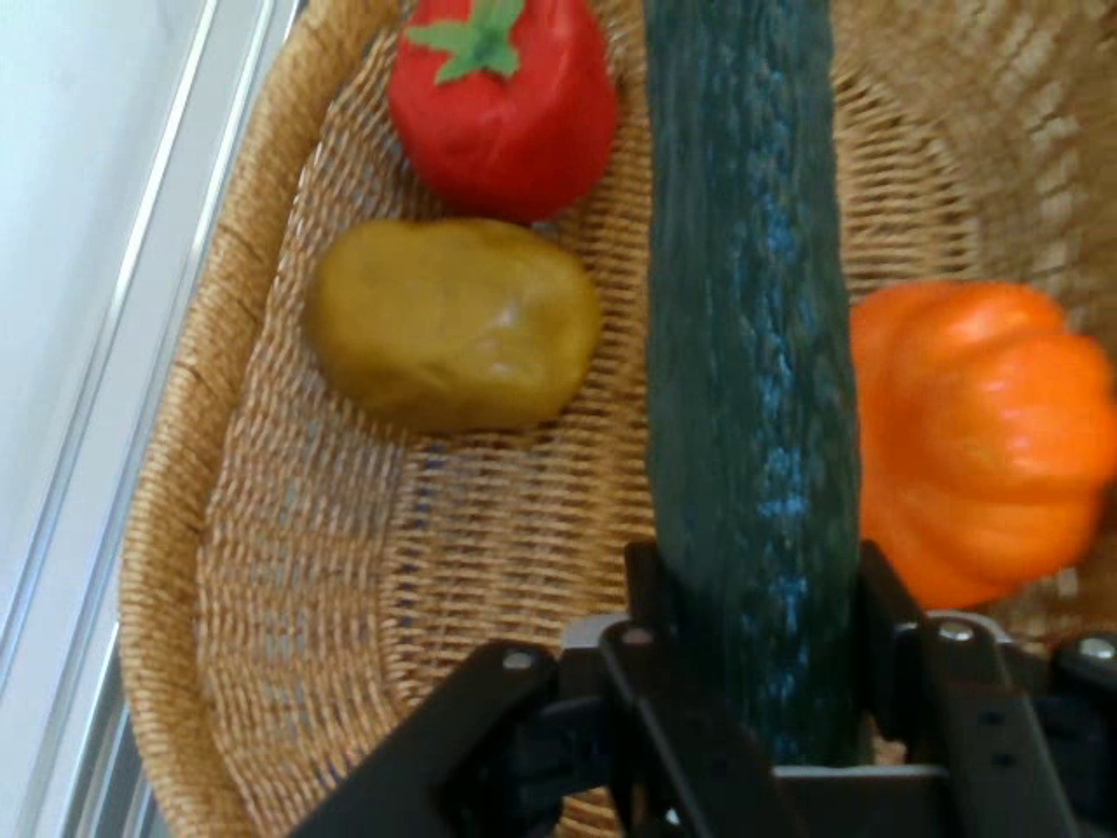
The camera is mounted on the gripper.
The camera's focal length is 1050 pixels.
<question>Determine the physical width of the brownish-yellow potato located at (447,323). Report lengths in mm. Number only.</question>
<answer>62</answer>
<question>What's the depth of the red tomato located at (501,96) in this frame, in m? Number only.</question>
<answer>0.309</answer>
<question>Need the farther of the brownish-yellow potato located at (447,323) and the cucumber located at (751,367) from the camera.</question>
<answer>brownish-yellow potato</answer>
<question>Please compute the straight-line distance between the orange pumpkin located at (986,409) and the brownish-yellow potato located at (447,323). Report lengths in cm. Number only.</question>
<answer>14.3</answer>
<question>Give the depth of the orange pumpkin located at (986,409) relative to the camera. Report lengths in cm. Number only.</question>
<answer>23.7</answer>
